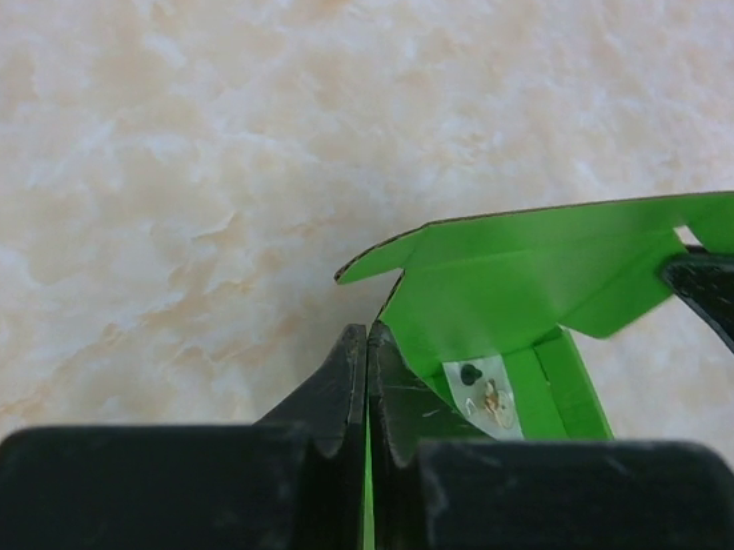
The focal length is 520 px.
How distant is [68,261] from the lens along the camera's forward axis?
232mm

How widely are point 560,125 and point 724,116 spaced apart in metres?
0.192

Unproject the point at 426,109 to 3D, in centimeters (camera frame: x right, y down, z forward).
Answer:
(3.8, -10.5, 33.0)

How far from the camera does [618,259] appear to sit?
19.7cm

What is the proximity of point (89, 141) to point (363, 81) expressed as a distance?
158mm

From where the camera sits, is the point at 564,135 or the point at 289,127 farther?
the point at 564,135

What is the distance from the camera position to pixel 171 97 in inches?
10.65

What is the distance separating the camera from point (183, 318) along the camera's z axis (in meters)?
0.244

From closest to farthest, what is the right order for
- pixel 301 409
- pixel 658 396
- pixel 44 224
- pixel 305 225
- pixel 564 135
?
pixel 301 409 → pixel 44 224 → pixel 305 225 → pixel 658 396 → pixel 564 135

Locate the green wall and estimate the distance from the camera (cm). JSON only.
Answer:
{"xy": [492, 277], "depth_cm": 18.2}

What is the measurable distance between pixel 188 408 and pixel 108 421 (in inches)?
1.30

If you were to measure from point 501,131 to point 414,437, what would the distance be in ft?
1.022

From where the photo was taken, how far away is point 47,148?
242 mm

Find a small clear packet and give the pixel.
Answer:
(485, 390)

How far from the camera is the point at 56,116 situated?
0.247 meters

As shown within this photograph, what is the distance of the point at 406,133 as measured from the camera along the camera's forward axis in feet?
1.047

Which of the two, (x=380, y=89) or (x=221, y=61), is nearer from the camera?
(x=221, y=61)

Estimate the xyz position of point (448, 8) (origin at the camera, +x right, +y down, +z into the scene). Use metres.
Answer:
(0.057, -0.187, 0.362)

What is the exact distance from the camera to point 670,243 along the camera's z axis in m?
0.193
